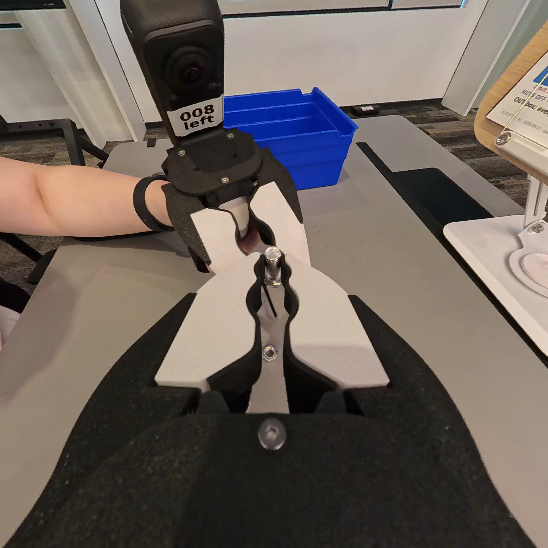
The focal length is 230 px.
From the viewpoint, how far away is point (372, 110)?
2.518 m

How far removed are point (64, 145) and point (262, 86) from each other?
2014 mm

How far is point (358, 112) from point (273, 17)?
116.8 cm

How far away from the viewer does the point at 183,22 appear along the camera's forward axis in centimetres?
10.2

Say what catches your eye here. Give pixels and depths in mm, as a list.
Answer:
- black wristband [142,204]: 279 mm

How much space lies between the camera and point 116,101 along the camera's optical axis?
190.9 centimetres

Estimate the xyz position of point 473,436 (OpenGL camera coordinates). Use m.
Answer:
(0.176, -0.143, -0.202)

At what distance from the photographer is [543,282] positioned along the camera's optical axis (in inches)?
11.15

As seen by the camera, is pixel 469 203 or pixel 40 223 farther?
pixel 469 203

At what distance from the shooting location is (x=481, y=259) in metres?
0.317

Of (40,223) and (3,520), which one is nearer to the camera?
(3,520)

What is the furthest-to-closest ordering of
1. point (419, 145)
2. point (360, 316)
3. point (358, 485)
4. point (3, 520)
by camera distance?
point (419, 145) > point (3, 520) > point (360, 316) > point (358, 485)

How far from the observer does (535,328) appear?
0.839 ft

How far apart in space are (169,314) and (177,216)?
10.0 cm

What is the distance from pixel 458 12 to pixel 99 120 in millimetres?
3477

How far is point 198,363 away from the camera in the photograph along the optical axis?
0.219ft

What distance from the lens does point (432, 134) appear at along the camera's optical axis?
7.326ft

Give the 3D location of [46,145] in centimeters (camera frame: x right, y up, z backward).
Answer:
(-220.0, 124.1, -222.0)
